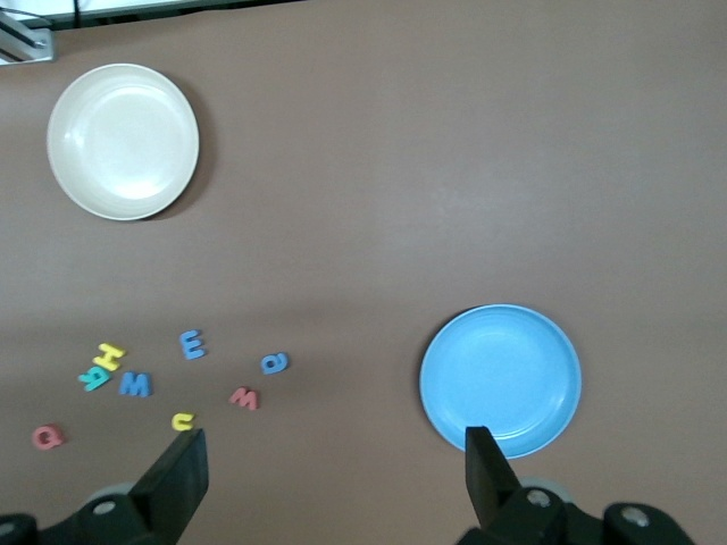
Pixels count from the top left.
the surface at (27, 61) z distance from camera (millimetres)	583
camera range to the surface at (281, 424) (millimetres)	589
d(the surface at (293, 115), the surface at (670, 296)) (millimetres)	537
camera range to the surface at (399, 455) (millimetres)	582
